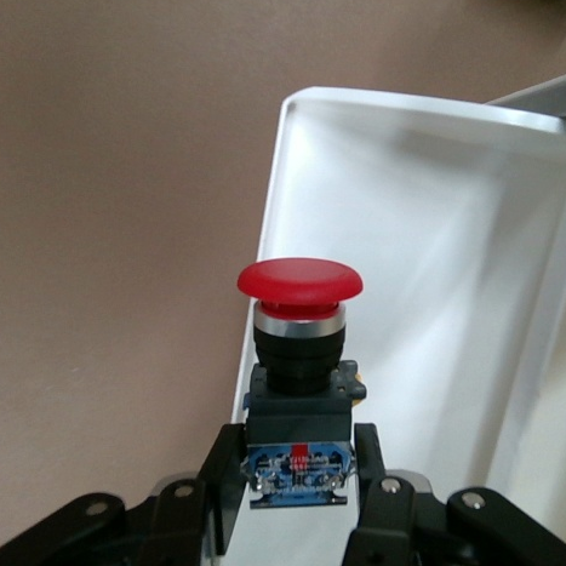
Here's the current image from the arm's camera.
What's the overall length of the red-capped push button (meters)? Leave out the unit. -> 0.039
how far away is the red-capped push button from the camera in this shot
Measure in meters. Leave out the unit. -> 0.143
